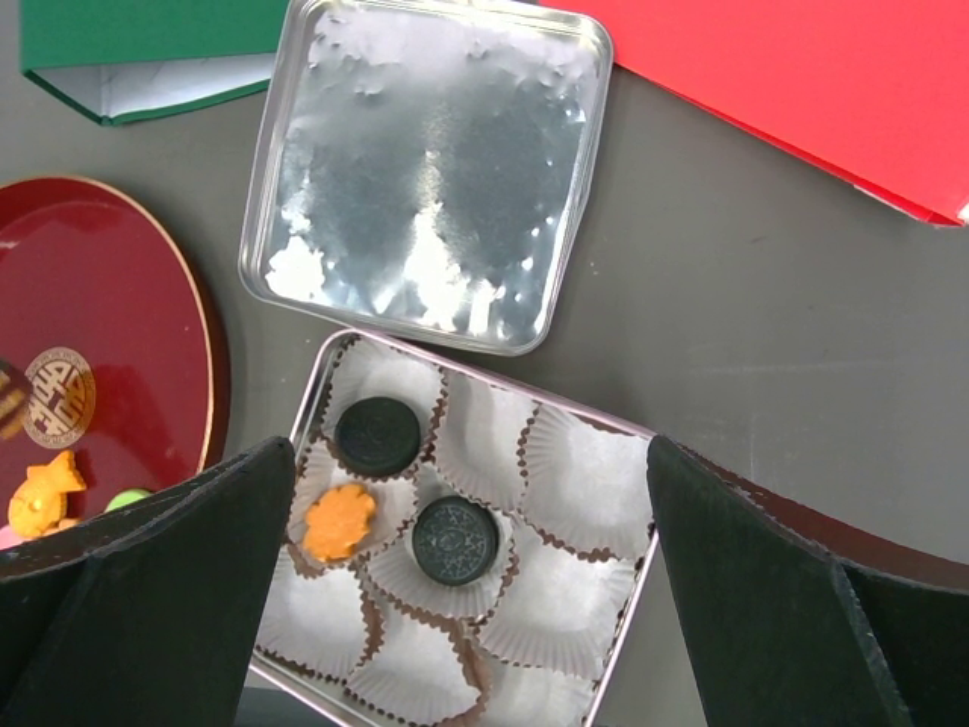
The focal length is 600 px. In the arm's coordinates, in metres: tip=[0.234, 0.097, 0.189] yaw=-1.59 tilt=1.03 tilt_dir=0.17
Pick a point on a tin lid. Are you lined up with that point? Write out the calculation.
Tin lid: pixel (429, 137)
Spot straight below the gripper: (559, 447)
Offset right in the image ≈ -0.071 m
Offset up in the image ≈ 0.170 m
Image right, in the arm's axes = (cos(yaw), sin(yaw)) = (cos(-1.59), sin(-1.59)) = (-0.019, -1.000)
Image up, in the arm's axes = (-sin(yaw), cos(yaw)) = (1.000, -0.019)
Move = offset right × image right + offset up × image up = -0.071 × (-0.019, -1.000) + 0.170 × (1.000, -0.019) = (0.171, 0.068) m
Goal = tip + move = (0.234, 0.097) + (0.171, 0.068) = (0.405, 0.165) m
Length of the move = √(0.171² + 0.068²) = 0.184 m
Lined up (within 0.02 m)? 0.184 ≥ 0.02, so no
